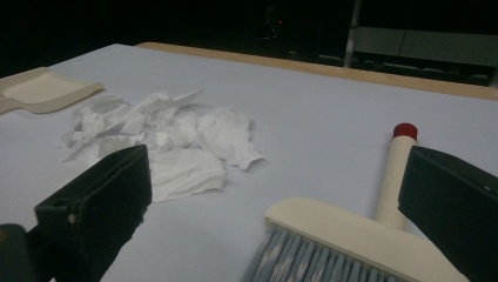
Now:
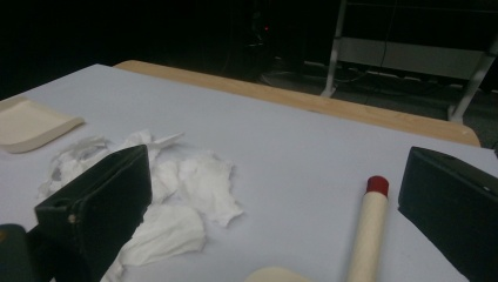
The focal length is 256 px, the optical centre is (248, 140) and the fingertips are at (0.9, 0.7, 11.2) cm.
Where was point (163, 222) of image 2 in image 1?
[183, 165]
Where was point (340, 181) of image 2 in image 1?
[364, 132]
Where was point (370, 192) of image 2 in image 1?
[398, 136]
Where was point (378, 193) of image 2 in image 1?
[407, 137]
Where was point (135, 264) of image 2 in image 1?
[156, 201]
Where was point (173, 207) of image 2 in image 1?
[192, 151]
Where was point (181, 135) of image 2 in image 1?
[200, 93]
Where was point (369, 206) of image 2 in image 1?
[397, 148]
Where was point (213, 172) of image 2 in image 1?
[232, 124]
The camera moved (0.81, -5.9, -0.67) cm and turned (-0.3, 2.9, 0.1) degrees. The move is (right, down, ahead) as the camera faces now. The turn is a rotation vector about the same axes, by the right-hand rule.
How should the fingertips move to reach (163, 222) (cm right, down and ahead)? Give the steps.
Same point in image 1: (183, 165)
Lens distortion: small
With the camera's turn undone = (183, 165) rotated by (0.3, -2.9, -0.1) degrees = (169, 164)
Disparity in y = 164 - 222 = -58 px
Pixels from centre = 164 - 140 = 24 px
Depth = (focal length * move down - pixels from centre * move ahead) / disparity = (256 * (-5.9) - 24 * (-0.67)) / (-58) = (-1510.4 - (-16.08)) / (-58) = -1494.32 / (-58) = 25.8 cm
Right of the camera = (x - centre x) * depth / focal length = (163 - 248) * 25.8 / 256 = -8.6 cm
Down from the camera = (y - centre y) * depth / focal length = (222 - 140) * 25.8 / 256 = 8.3 cm
Offset = (right, down, depth) - fingertips = (-8.6, 8.3, 25.8) - (0.9, 0.7, 11.2) = (-9.5, 7.6, 14.6) cm
Between the fingers? no
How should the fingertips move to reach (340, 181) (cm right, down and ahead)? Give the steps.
Same point in image 1: (364, 132)
Lens distortion: small
With the camera's turn undone = (364, 132) rotated by (0.3, -2.9, -0.1) degrees = (349, 131)
Disparity in y = 131 - 181 = -50 px
Pixels from centre = 131 - 140 = -9 px
Depth = (focal length * move down - pixels from centre * move ahead) / disparity = (256 * (-5.9) - (-9) * (-0.67)) / (-50) = (-1510.4 - 6.03) / (-50) = -1516.43 / (-50) = 30.3 cm
Right of the camera = (x - centre x) * depth / focal length = (340 - 248) * 30.3 / 256 = 10.9 cm
Down from the camera = (y - centre y) * depth / focal length = (181 - 140) * 30.3 / 256 = 4.9 cm
Offset = (right, down, depth) - fingertips = (10.9, 4.9, 30.3) - (0.9, 0.7, 11.2) = (10.0, 4.2, 19.1) cm
Between the fingers? no
